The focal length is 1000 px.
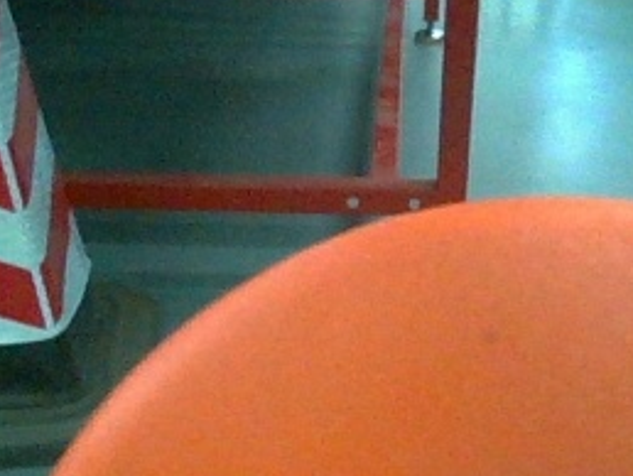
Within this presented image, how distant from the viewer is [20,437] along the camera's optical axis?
3.346 ft

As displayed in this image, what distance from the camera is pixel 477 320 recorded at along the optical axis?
0.263ft

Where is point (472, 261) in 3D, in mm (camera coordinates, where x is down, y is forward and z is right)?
(2, 86, 13)

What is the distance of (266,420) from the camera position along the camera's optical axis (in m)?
0.076

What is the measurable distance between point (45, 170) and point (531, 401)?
42.72 inches

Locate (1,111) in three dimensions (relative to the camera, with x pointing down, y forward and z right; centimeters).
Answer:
(-12.1, 99.5, -30.6)

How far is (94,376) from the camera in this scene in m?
1.118

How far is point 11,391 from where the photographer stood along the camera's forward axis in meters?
1.062

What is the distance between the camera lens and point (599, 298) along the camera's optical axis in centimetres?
8.1

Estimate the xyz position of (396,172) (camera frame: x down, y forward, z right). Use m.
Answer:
(-0.089, 1.388, 0.110)

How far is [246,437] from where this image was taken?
0.246 feet

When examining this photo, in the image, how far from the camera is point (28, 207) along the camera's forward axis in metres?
1.029

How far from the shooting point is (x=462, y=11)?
122.6cm
